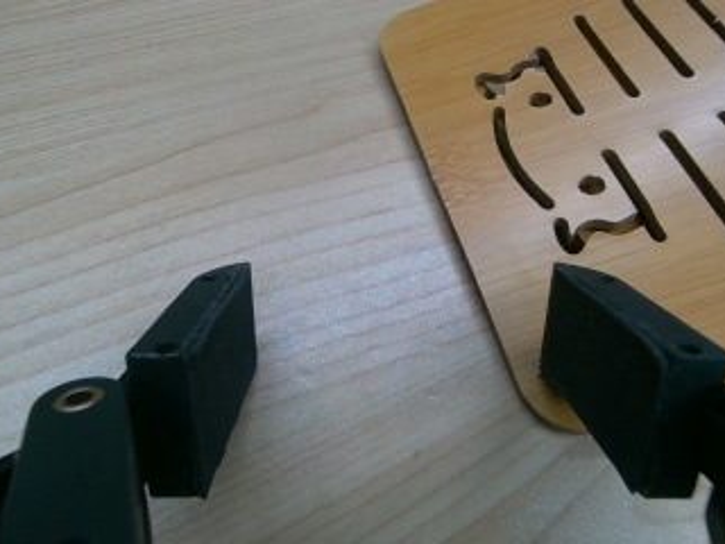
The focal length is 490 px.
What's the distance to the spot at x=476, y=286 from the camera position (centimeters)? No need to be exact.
12
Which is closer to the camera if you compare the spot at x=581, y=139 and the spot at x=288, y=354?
spot at x=288, y=354
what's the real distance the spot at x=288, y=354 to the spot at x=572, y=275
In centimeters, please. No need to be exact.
6
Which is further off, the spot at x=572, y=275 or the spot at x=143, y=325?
spot at x=143, y=325
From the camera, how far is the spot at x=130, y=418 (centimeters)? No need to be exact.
6
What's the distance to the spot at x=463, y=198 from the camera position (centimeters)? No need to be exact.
13
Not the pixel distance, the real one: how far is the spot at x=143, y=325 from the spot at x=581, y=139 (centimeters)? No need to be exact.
13
